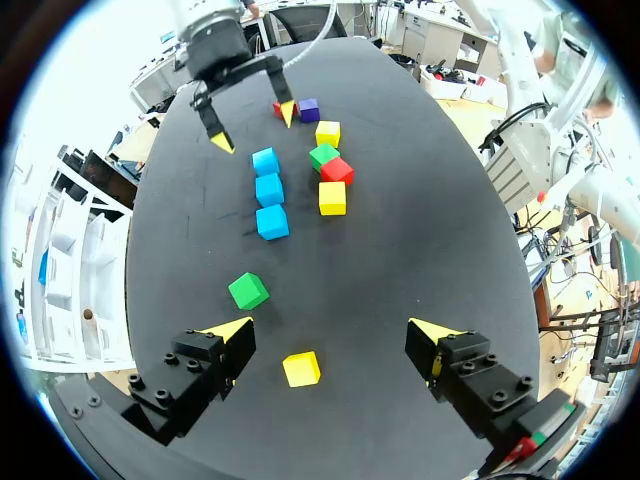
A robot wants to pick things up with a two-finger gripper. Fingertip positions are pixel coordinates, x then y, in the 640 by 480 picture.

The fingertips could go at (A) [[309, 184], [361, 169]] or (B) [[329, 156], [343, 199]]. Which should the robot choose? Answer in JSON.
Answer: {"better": "A", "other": "too_narrow"}

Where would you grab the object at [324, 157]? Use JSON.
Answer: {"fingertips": [[314, 185], [359, 176]]}

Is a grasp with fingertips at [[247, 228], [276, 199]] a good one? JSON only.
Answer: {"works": false, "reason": "slips"}

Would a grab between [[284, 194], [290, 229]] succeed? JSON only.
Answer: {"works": false, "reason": "finger_hits_object"}

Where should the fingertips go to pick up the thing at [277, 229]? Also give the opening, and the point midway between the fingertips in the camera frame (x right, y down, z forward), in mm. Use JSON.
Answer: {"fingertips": [[255, 232], [296, 219]], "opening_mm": 54, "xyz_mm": [-67, -23, 255]}

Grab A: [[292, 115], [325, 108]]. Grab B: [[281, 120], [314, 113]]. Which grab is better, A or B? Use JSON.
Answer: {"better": "A", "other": "finger_hits_object"}

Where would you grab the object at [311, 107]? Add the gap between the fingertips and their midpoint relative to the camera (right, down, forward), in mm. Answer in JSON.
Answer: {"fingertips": [[295, 117], [324, 111]], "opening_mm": 51, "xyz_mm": [-34, -226, 314]}

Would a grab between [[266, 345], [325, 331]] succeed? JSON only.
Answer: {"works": false, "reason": "misses"}

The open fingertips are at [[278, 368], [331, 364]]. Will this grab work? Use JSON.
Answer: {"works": true}

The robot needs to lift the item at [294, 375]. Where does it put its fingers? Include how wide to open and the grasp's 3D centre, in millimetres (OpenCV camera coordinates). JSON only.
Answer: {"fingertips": [[283, 370], [326, 361]], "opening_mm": 52, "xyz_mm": [-28, 134, 204]}

